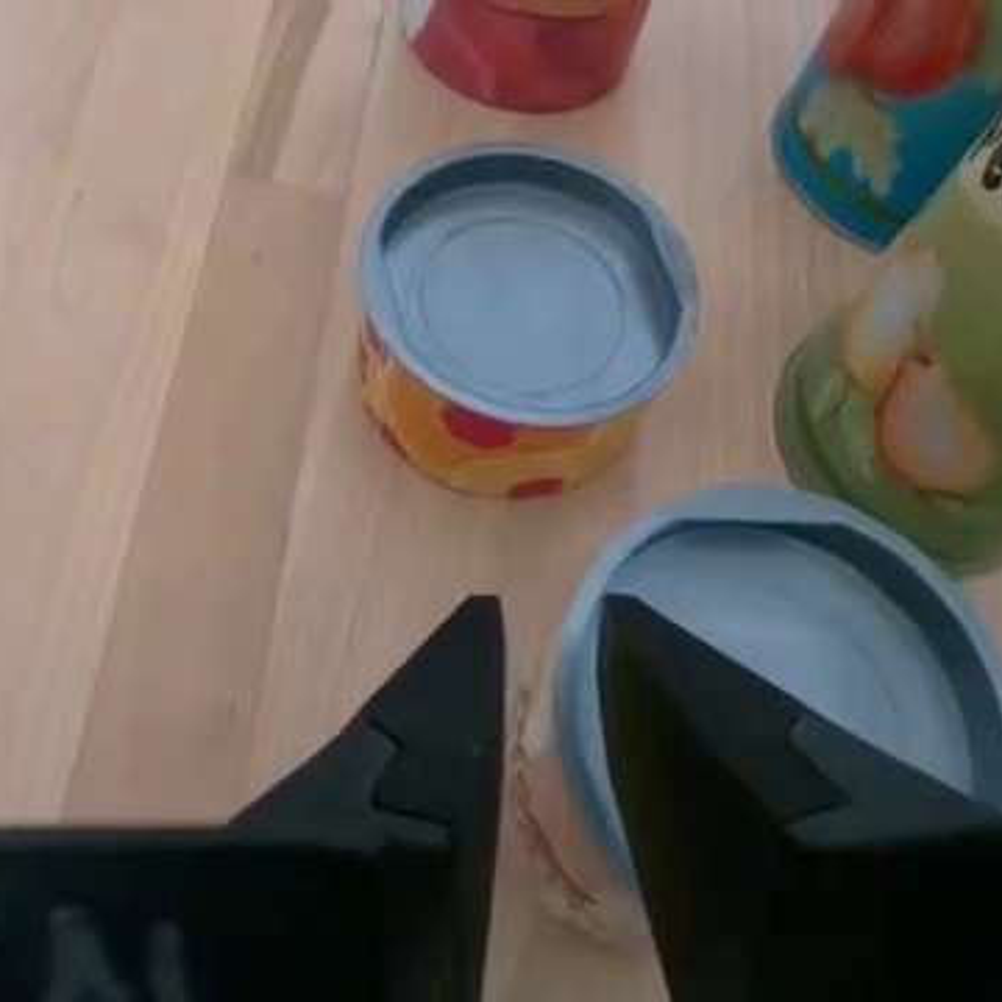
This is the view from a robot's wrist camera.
Which way should the camera pan to bring the blue-topped can seen at x=797, y=647 to the centre of the view, left or right?
Answer:
right
If the blue-topped can seen at x=797, y=647 were knocked directly away from the small yellow-red can seen at x=530, y=324, would it slide toward the right or left edge of the picture?
Answer:
right
In pixel coordinates where y counts downward from the top row, which of the small yellow-red can seen at x=530, y=324 or the blue-topped can seen at x=797, y=647 has the larger y value?
Answer:
the blue-topped can
